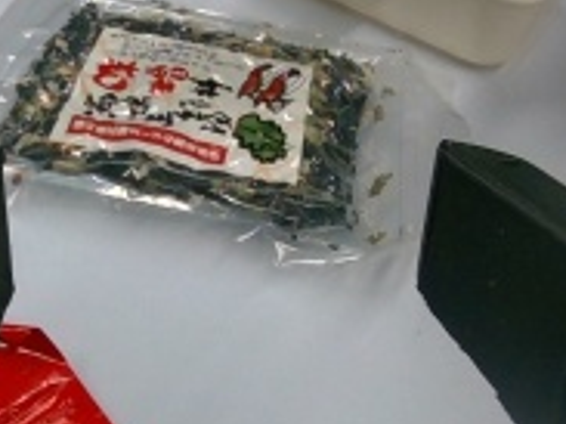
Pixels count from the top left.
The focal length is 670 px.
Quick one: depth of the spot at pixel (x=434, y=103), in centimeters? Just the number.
37.5
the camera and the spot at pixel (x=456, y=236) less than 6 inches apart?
Yes.
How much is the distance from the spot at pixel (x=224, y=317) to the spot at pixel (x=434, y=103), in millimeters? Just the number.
175
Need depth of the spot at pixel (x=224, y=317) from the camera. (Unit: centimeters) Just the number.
27.8
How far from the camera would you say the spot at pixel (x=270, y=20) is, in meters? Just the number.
0.434
